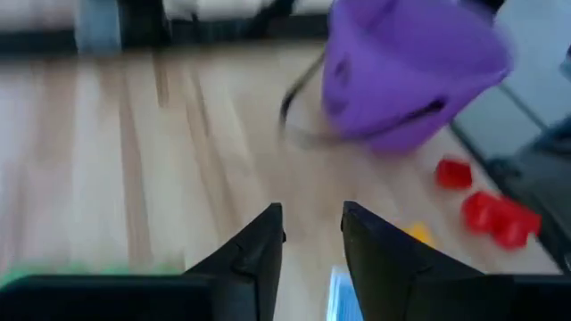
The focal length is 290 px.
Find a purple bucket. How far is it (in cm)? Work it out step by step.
Location: (379, 99)
Endpoints: (324, 76), (505, 76)
Size in the image = 505 − 324 = 181 px
True size ≈ 18.5 cm
Depth = focal length × true size / size in the image = 290 × 18.5 / 181 = 29.6 cm
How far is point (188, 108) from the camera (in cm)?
36.6
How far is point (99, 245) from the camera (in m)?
0.260
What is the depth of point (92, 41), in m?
0.388
